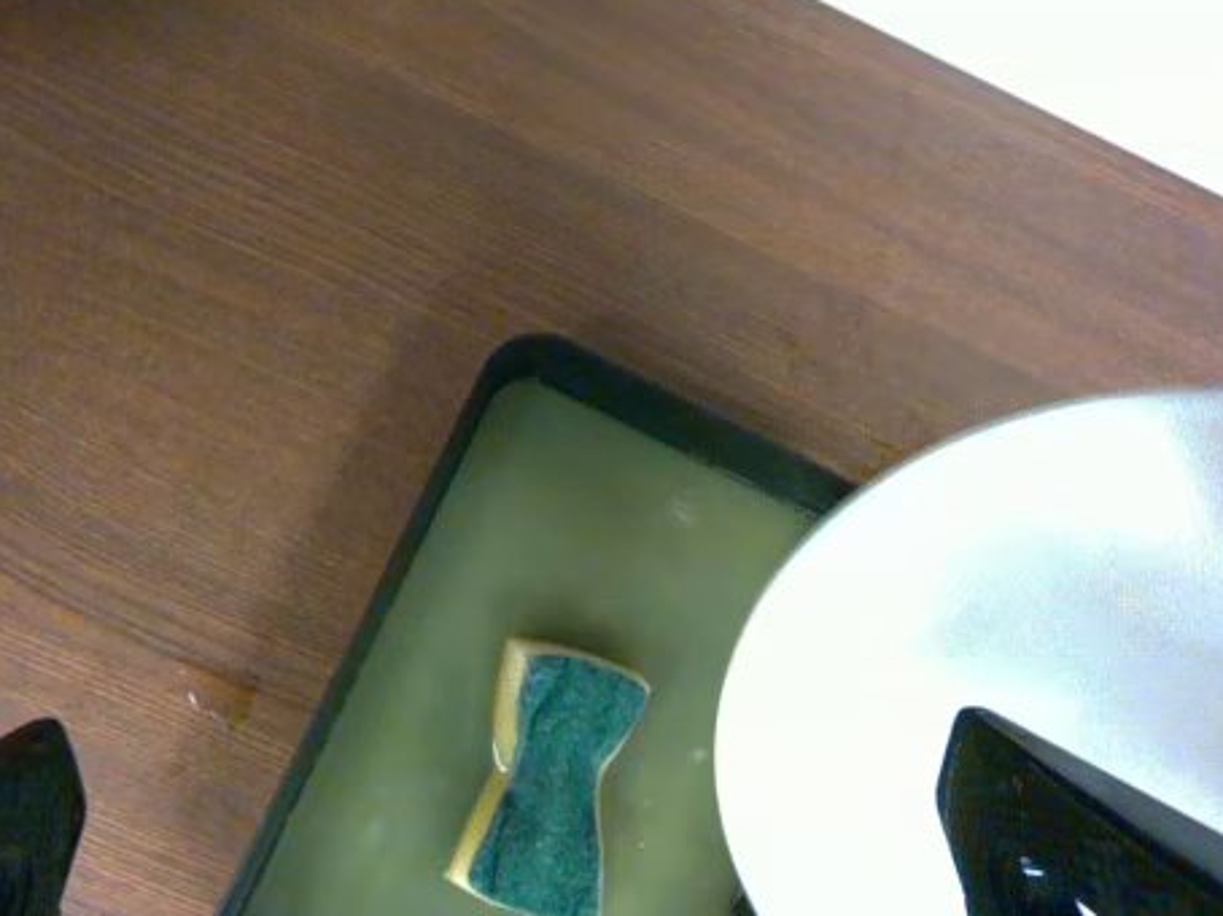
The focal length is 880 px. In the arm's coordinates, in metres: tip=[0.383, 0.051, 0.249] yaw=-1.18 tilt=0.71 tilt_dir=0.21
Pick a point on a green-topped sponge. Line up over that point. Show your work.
Green-topped sponge: at (572, 699)
Where the gripper would land: (410, 692)
Error right in the picture ≈ 0.059 m
Error up in the picture ≈ -0.002 m
Picture right, in the arm's axes = (cos(yaw), sin(yaw)) = (cos(-1.18), sin(-1.18)) = (0.381, -0.925)
Picture up, in the arm's axes = (-sin(yaw), cos(yaw)) = (0.925, 0.381)
Move = error right · picture right + error up · picture up = 0.059 · (0.381, -0.925) + (-0.002) · (0.925, 0.381) = (0.021, -0.055) m
New position = tip + move = (0.383, 0.051) + (0.021, -0.055) = (0.404, -0.004) m
Length of the move = √(0.021² + (-0.055)²) = 0.059 m
Lined up to begin with (within 0.02 m)? 0.059 ≥ 0.02, so no
